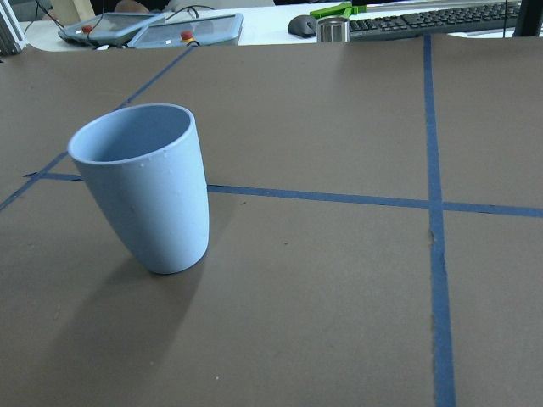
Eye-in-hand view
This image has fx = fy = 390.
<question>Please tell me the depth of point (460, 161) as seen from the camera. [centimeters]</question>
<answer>35.7 cm</answer>
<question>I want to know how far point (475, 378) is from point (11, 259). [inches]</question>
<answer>13.6 in</answer>
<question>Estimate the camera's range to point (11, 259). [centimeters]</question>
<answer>32.3 cm</answer>
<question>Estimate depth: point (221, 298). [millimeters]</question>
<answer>269 mm</answer>
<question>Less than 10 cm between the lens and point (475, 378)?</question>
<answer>no</answer>
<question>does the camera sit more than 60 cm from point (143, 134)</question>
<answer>no</answer>
